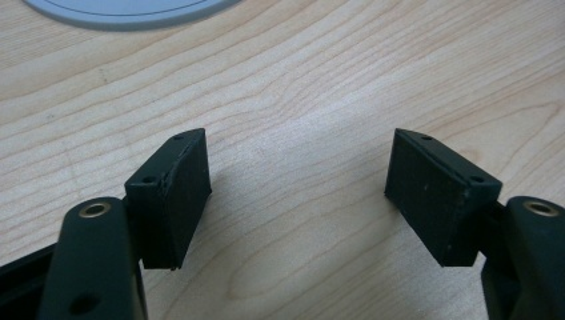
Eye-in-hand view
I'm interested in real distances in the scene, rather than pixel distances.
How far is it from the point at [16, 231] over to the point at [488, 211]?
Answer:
~5.5 inches.
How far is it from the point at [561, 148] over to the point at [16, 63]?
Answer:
~9.2 inches.
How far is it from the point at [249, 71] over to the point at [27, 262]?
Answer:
~3.9 inches.
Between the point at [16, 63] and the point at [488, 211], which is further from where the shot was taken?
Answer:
The point at [16, 63].
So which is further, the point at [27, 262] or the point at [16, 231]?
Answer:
The point at [16, 231].
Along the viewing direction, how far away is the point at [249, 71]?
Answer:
~5.1 inches.
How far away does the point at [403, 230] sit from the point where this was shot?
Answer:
~3.9 inches.
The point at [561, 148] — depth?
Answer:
~4.5 inches.
